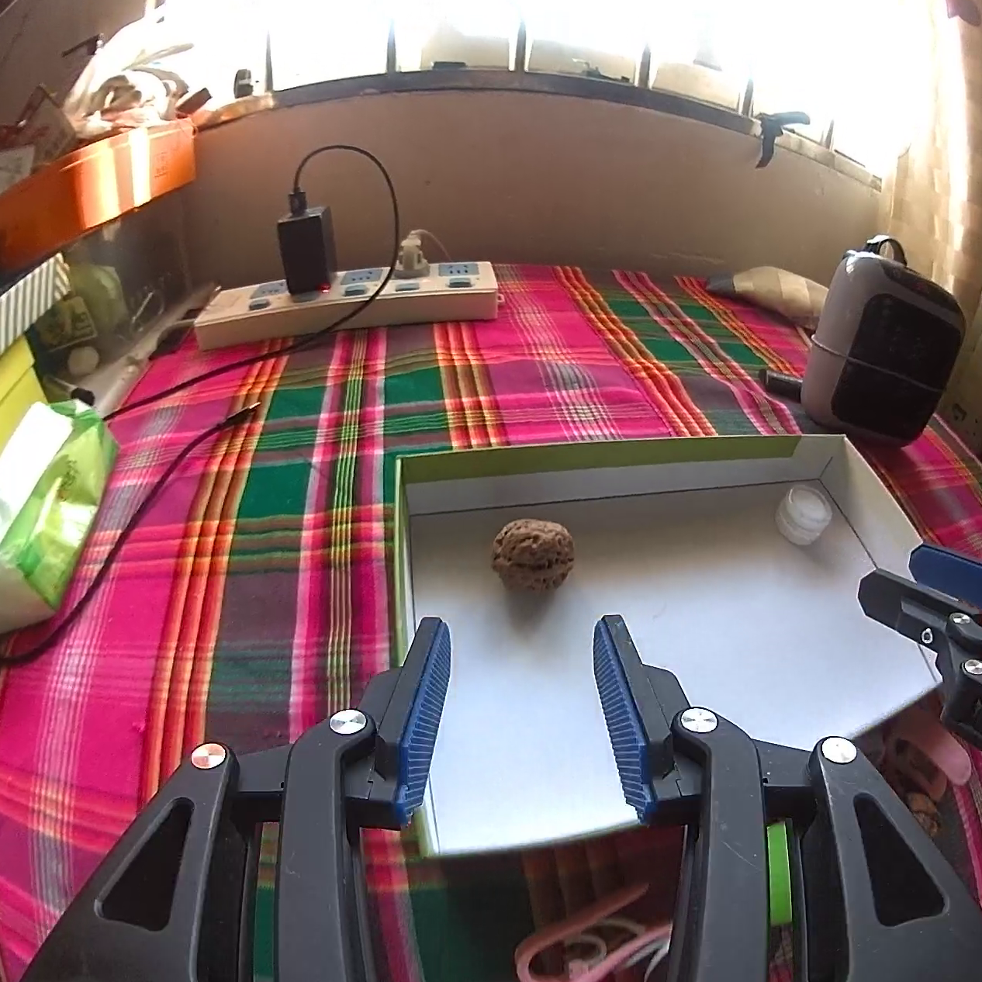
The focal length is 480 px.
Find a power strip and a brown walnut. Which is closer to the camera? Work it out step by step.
Power strip: at (350, 303), depth ≈ 32.4 cm
Brown walnut: at (534, 555), depth ≈ 17.1 cm
Depths: 17.1 < 32.4
Closer: brown walnut
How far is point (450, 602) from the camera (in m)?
0.183
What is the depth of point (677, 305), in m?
0.418
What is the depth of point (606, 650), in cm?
10.3
